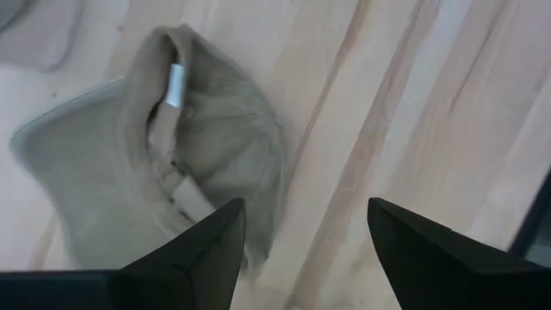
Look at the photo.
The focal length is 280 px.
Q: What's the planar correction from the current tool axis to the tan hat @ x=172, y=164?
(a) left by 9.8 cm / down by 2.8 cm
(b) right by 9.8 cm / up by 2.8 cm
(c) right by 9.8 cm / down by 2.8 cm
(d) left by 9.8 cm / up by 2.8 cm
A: a
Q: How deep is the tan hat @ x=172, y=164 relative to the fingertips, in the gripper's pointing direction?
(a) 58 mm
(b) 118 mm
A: b
